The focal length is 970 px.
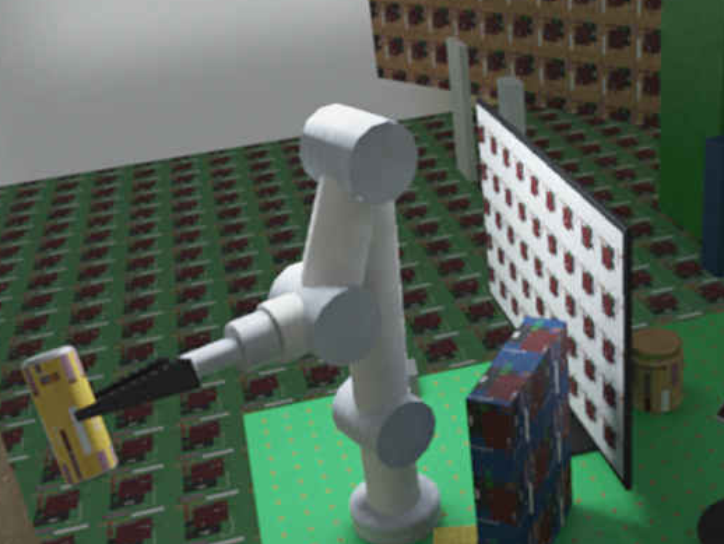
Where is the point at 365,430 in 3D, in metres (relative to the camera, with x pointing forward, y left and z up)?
(1.203, -0.005, -0.196)

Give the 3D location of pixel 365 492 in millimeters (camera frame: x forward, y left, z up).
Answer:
(1321, -5, -301)

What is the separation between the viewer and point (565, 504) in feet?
4.14

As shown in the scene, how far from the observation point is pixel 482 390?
3.475 ft

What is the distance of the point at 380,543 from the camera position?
4.153ft

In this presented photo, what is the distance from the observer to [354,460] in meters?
1.45

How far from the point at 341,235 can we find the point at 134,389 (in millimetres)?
276

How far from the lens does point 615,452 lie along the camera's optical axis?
47.29 inches

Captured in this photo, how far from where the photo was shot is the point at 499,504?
1.09 metres

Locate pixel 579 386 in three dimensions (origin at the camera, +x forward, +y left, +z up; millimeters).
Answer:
(1298, -295, -156)

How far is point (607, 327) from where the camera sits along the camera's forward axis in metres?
1.15

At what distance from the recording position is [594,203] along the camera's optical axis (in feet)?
3.66

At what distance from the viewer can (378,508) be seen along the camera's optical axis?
4.192 feet
